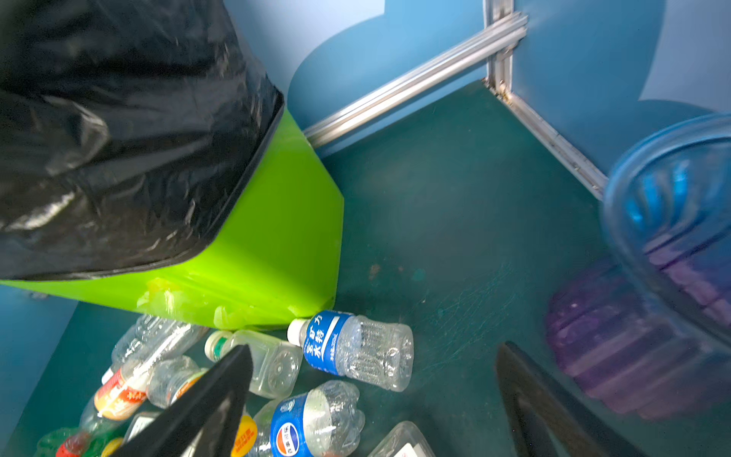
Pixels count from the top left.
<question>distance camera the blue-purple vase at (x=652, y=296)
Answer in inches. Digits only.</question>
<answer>3.6</answer>
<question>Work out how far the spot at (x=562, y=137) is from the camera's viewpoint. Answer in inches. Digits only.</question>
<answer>16.8</answer>
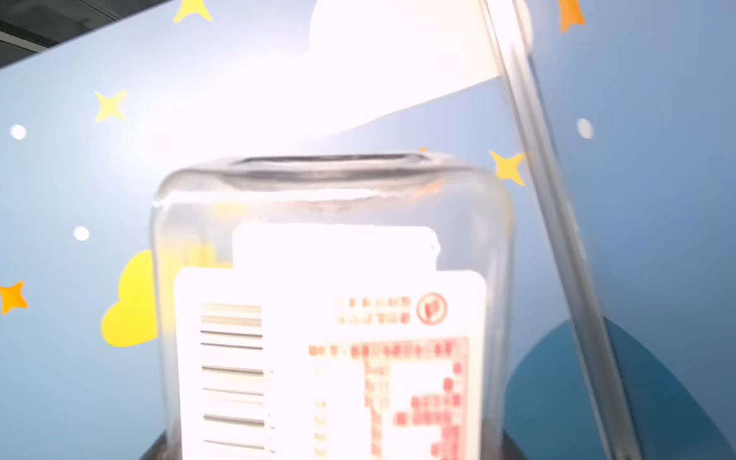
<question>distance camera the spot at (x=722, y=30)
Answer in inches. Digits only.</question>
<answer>13.7</answer>
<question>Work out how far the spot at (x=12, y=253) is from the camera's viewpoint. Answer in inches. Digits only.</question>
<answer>24.3</answer>
